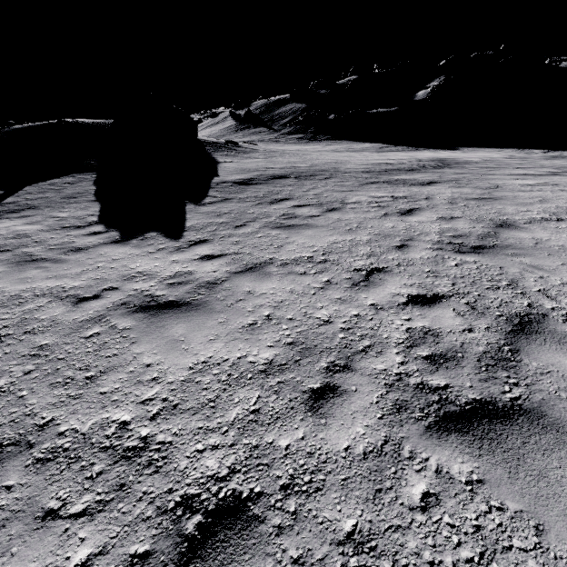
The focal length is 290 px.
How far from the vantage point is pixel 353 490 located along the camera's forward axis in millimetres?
2134

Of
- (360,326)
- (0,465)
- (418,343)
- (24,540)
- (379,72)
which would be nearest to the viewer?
(24,540)

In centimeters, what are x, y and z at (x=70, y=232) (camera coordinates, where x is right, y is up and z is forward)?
(-600, 144, 813)

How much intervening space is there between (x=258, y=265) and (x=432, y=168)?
1382 cm

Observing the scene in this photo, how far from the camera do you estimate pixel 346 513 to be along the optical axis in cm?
201

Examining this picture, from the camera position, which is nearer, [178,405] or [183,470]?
[183,470]

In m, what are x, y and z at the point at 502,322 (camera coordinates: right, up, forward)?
(2.77, -0.49, 3.70)

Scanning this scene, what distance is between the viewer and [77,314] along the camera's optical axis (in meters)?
4.33

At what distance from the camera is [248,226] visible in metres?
7.73

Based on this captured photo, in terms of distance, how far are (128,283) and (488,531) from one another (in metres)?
5.48

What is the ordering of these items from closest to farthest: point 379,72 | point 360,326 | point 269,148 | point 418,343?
point 418,343 → point 360,326 → point 269,148 → point 379,72

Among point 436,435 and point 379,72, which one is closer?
point 436,435

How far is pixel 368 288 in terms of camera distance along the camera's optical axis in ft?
15.1

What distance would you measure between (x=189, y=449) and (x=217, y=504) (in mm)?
527

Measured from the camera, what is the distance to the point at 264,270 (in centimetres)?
539

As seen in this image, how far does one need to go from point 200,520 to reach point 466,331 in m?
3.41

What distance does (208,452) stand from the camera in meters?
2.44

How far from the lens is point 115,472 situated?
2338 millimetres

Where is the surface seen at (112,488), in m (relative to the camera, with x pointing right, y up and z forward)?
(-1.33, -1.59, 2.23)

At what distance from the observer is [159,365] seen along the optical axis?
3368 mm

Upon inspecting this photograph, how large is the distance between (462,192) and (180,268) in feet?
30.4

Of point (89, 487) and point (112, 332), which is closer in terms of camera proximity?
point (89, 487)

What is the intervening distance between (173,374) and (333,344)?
6.15 ft
